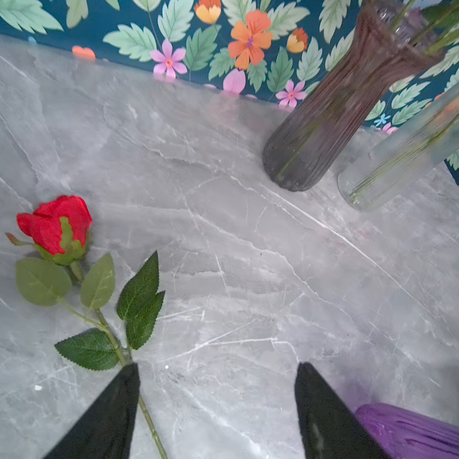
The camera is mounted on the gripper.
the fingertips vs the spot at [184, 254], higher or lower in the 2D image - lower
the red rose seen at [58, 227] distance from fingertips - 20.5 cm
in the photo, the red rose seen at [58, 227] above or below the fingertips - above
